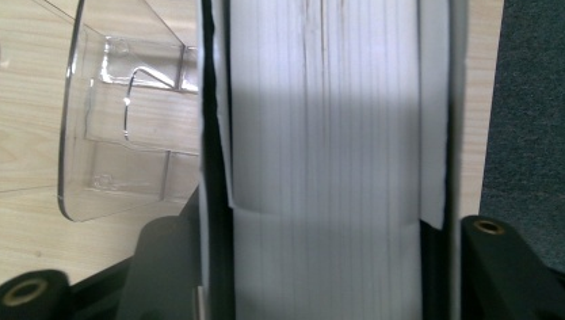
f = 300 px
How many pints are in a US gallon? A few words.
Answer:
Eight pints
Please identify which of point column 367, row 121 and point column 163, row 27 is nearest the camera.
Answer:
Point column 367, row 121
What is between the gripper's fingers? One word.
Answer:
Book
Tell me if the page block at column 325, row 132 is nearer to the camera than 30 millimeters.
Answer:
No
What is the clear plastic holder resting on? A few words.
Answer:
A light wooden surface
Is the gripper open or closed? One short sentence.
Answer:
The gripper's fingers are apart, with an object between them.
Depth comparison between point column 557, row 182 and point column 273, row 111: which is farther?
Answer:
Point column 557, row 182
